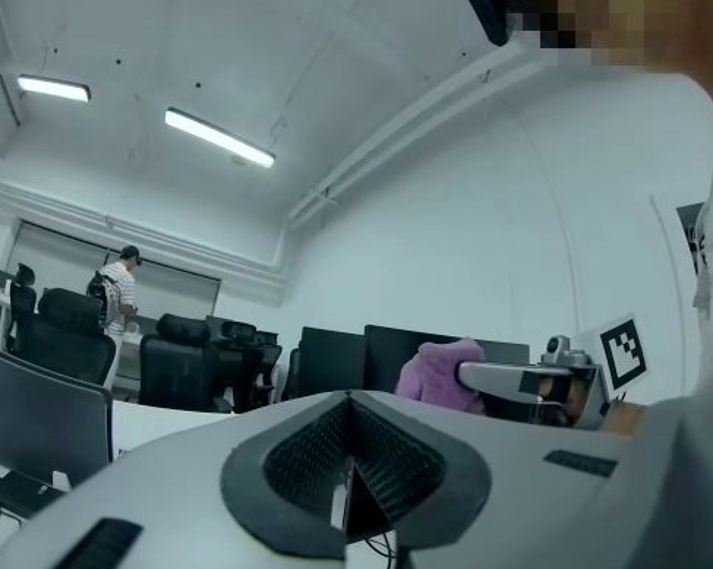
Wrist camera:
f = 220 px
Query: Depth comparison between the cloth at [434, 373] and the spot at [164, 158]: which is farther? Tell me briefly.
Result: The spot at [164, 158].
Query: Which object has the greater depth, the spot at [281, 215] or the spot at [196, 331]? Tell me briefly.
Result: The spot at [281, 215] is the farther one.
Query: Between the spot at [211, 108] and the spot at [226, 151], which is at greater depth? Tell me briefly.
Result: The spot at [226, 151] is farther.
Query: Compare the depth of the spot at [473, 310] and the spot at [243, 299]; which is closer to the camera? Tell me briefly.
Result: It's the spot at [473, 310].
